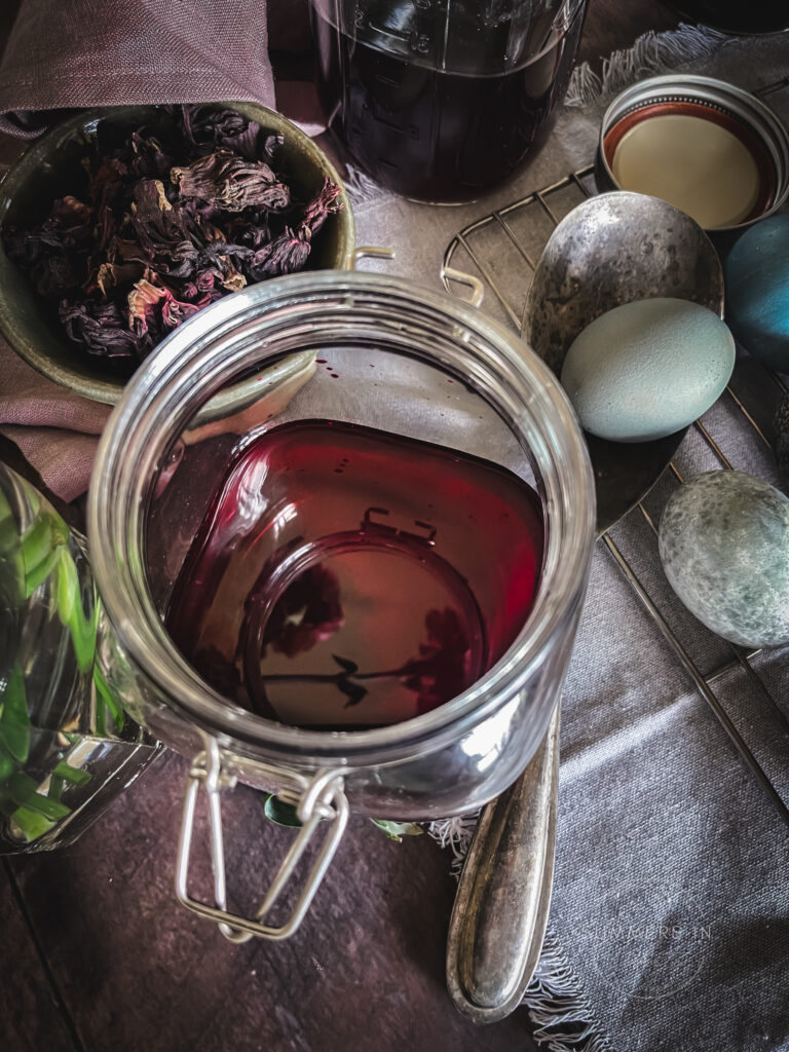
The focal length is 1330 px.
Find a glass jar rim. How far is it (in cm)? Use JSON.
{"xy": [215, 363], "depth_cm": 33.0}
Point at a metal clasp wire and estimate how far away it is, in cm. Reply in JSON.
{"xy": [310, 818], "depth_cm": 28.6}
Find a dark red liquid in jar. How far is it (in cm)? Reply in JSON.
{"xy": [355, 575], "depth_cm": 36.1}
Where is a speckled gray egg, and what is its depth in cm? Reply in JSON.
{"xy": [648, 368], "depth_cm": 38.6}
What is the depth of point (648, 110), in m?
0.46
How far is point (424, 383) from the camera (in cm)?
35.0
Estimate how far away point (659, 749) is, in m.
0.41
